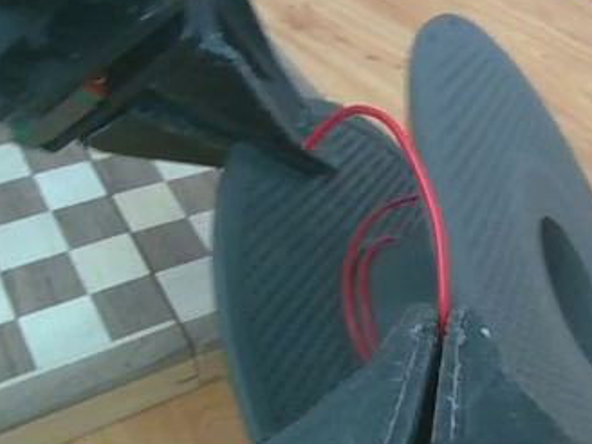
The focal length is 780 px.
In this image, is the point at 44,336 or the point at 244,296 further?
the point at 44,336

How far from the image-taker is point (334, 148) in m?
0.279

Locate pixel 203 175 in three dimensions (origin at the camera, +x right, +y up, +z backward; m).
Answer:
(-0.047, 0.024, -0.436)

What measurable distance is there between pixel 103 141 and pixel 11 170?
0.230m

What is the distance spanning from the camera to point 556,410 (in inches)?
7.44

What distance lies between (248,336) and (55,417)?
6.29 inches

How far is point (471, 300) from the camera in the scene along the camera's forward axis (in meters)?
0.175

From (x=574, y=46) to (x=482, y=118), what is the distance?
0.435 meters

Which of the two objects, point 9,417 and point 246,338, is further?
point 9,417

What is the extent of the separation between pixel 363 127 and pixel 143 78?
11.7 centimetres

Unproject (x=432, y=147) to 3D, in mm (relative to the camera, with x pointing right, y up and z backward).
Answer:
(34, 19, -190)

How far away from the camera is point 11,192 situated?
1.387ft

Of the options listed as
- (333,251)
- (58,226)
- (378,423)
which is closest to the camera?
(378,423)

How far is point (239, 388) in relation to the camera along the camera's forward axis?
0.647 feet

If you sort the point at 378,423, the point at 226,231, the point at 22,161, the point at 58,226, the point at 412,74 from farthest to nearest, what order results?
the point at 22,161 > the point at 58,226 > the point at 226,231 > the point at 412,74 > the point at 378,423

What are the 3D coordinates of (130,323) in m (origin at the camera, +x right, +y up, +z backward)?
(-0.069, -0.045, -0.360)

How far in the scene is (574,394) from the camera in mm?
204

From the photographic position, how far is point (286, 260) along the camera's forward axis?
0.753ft

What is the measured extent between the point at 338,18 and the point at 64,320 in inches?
13.98

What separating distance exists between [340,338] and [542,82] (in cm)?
40.3

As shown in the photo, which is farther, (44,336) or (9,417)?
(44,336)

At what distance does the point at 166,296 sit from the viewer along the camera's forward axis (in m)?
0.371

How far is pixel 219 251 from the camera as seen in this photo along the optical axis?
214 mm
